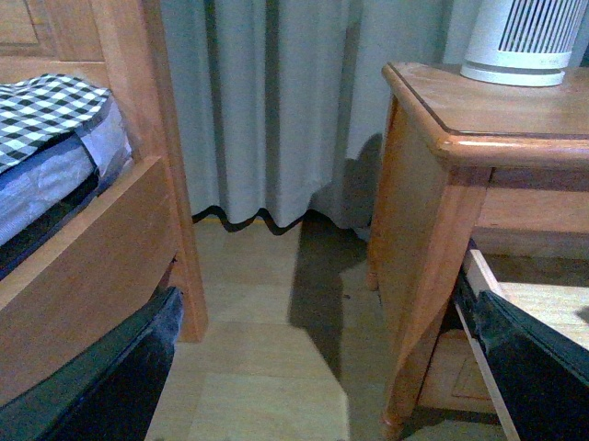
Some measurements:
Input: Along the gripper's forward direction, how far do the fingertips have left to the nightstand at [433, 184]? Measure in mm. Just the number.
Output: 261
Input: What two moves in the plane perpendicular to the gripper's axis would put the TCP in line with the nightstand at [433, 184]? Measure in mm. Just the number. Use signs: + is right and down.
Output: [131, 78]
